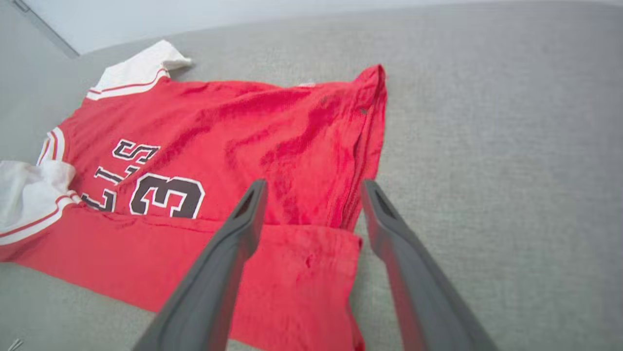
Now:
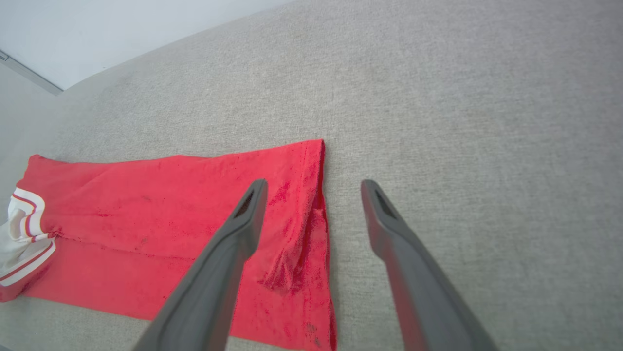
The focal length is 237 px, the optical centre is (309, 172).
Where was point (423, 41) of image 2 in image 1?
[476, 80]
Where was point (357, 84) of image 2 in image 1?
[409, 109]
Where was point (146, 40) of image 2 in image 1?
[177, 21]
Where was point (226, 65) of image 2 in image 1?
[270, 63]
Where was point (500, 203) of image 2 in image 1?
[544, 253]
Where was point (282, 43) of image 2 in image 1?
[331, 53]
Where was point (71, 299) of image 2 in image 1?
[71, 276]
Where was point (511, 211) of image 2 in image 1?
[553, 262]
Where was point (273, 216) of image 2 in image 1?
[314, 228]
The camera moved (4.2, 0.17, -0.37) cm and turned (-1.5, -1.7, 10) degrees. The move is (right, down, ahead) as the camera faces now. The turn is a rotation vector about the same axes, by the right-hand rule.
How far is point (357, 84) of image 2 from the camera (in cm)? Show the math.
In image 1: (409, 109)
Lens distortion: small
With the camera's turn undone = (409, 109) rotated by (1.5, 1.7, -10) degrees = (405, 84)
Shift in x = 405 − 357 = 48 px
Pixels from centre = 405 − 309 = 96 px
Depth = (focal length × move right − pixels from centre × move ahead) / shift = (237 × 4.2 − 96 × (-0.37)) / 48 = (995.4 − (-35.52)) / 48 = 1030.92 / 48 = 21.5 cm
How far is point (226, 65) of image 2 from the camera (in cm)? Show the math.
In image 1: (270, 63)
Lens distortion: small
With the camera's turn undone = (270, 63) rotated by (1.5, 1.7, -10) degrees = (258, 64)
Shift in x = 258 − 226 = 32 px
Pixels from centre = 258 − 309 = -51 px
Depth = (focal length × move right − pixels from centre × move ahead) / shift = (237 × 4.2 − (-51) × (-0.37)) / 32 = (995.4 − 18.87) / 32 = 976.53 / 32 = 30.5 cm
